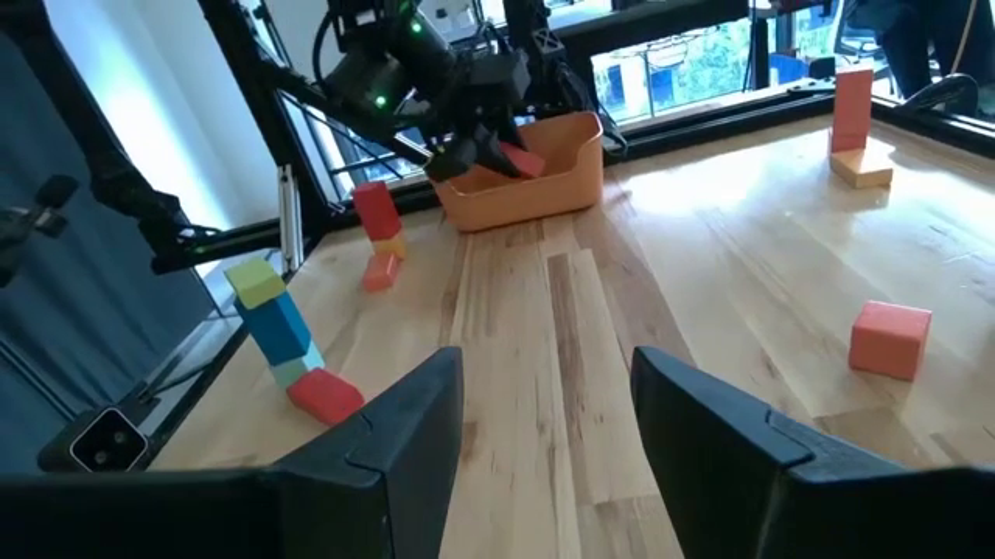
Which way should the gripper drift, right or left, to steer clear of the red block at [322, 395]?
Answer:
Right.
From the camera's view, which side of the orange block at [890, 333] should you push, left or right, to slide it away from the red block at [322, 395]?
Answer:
Left.
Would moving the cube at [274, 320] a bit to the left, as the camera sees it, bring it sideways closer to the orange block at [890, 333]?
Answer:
No.
